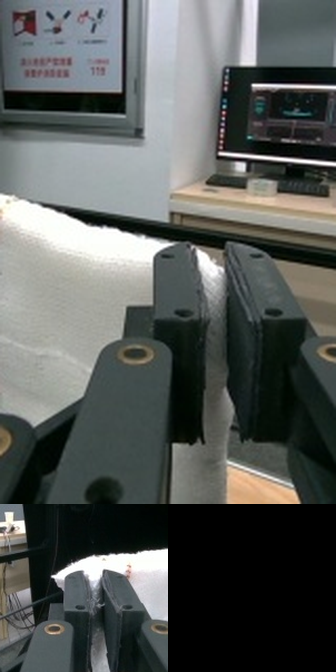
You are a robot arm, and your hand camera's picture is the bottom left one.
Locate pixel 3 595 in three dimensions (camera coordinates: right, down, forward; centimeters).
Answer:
(-52.6, 5.1, 155.7)

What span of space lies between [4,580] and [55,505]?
0.594 meters

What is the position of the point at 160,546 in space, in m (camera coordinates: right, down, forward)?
(0.356, -0.193, 1.142)

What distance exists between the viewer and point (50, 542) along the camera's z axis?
1339 millimetres

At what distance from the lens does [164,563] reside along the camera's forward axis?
14.8 cm

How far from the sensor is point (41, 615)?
4.961ft

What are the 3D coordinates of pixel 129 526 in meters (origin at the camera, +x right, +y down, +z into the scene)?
(0.227, -0.308, 1.217)

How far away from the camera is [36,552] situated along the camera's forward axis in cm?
126.9

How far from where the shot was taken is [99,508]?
51.09 inches

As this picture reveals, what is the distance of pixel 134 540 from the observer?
4.020 feet

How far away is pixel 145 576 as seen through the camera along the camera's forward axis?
132mm

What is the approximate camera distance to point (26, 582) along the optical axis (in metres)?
1.674

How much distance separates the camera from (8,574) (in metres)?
1.537
